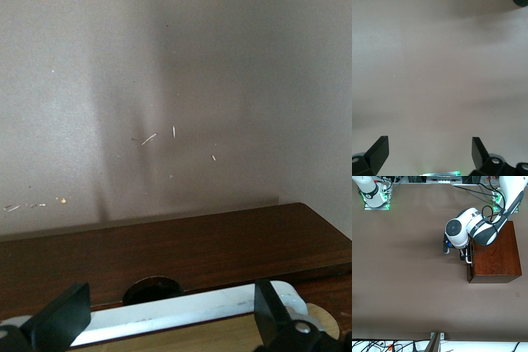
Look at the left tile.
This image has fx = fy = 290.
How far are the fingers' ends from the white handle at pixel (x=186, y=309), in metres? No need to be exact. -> 0.02 m.
